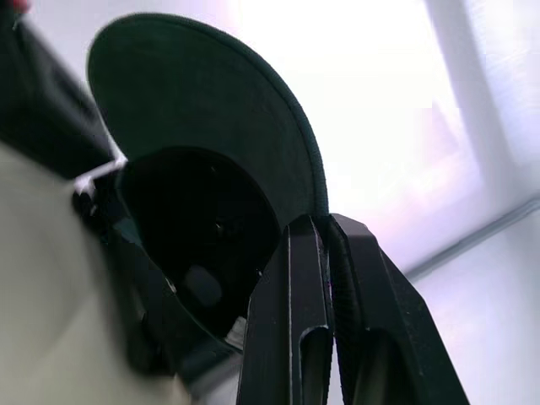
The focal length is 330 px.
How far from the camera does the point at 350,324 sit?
2.47 inches

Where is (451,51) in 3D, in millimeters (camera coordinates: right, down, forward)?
(437, -355, 773)

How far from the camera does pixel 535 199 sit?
89.4 cm

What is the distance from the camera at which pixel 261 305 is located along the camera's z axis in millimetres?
66

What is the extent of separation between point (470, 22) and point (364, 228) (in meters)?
0.924

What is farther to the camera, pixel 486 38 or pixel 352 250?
pixel 486 38

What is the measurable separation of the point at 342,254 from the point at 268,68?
5.7cm

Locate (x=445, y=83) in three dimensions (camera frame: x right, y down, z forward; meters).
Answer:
(0.430, -0.282, 0.786)

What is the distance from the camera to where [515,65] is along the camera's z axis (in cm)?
80.4

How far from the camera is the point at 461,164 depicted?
0.833m

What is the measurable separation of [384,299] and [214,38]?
8.8cm

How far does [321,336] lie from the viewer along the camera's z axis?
0.061 meters

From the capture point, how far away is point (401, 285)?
0.220 ft

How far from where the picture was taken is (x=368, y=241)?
0.251 ft

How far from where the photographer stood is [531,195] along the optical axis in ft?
2.931

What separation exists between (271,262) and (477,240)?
0.983 m

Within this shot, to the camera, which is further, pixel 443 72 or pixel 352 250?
pixel 443 72

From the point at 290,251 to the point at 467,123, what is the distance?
0.913 m

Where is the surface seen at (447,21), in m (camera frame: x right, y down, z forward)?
(0.419, -0.416, 0.757)
